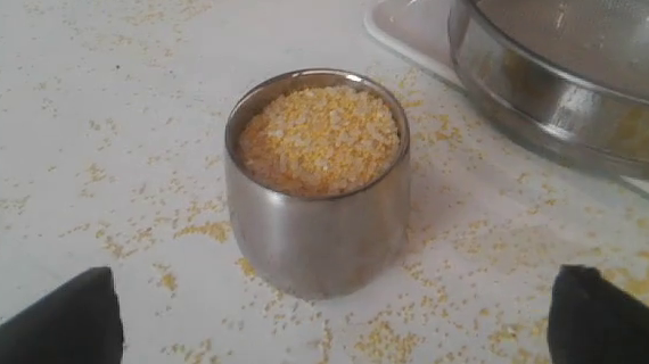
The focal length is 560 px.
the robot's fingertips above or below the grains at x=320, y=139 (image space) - below
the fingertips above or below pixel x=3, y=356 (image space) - above
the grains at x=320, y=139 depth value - 0.21 m
